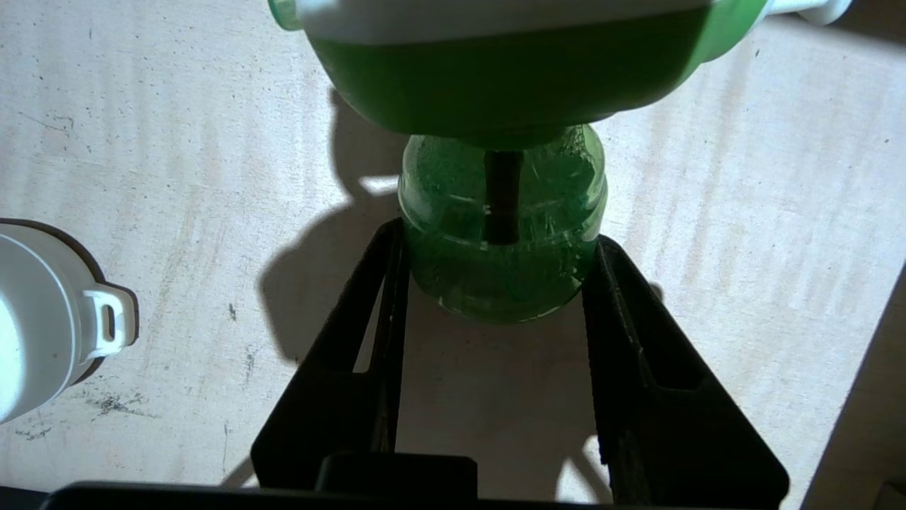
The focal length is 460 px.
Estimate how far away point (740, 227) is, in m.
0.141
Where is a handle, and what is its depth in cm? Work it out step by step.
Location: (108, 296)
Opposite edges: (108, 286), (110, 354)
Span in pixels = √((110 - 108)² + (354 - 286)²) = 68 px
Physical span ≈ 2.1 cm
Distance from the camera = focal length × physical span / span in pixels = 460 × 2.1 / 68 = 14.2 cm
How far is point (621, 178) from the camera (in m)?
0.136
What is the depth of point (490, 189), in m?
0.096
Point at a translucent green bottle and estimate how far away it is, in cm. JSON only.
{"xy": [501, 206], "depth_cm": 9.8}
